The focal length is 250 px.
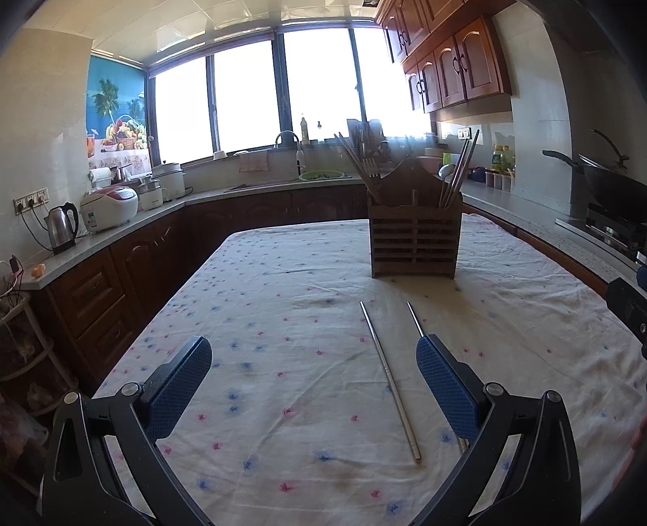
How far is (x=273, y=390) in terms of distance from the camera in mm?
210

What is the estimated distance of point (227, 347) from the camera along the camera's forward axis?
0.27 m

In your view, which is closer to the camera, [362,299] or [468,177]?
[362,299]

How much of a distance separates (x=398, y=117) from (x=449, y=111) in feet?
2.03

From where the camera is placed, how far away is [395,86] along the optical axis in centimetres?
168.9

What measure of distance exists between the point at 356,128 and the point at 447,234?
1.55m

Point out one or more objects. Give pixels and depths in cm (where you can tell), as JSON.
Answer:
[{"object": "flowered tablecloth", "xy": [283, 283], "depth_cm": 40.4}, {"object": "sink", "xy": [272, 184]}, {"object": "kettle", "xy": [61, 227]}, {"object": "slatted wooden utensil holder", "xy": [415, 243], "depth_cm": 35.7}]

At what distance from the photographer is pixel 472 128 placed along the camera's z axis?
1.27 m

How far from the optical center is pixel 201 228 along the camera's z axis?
4.969ft

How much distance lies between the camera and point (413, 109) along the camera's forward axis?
159.7 cm

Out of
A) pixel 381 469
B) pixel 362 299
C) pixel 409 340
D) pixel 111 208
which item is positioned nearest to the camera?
pixel 381 469

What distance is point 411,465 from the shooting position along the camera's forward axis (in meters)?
0.12

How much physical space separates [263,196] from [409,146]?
1.13m

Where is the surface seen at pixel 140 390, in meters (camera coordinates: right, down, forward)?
(-0.056, 0.041, 0.060)

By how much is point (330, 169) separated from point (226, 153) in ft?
3.17

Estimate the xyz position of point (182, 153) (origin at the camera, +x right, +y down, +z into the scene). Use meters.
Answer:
(-1.230, -1.073, 1.988)

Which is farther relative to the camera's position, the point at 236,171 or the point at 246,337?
the point at 236,171

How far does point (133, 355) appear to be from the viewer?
25.0 cm
